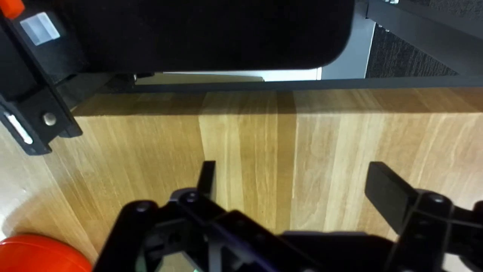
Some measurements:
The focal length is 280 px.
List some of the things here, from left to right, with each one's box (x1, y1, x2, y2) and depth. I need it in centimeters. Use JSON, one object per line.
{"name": "black metal bracket", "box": [0, 19, 82, 155], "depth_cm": 15.0}
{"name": "black plastic panel", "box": [65, 0, 354, 73], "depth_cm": 16.3}

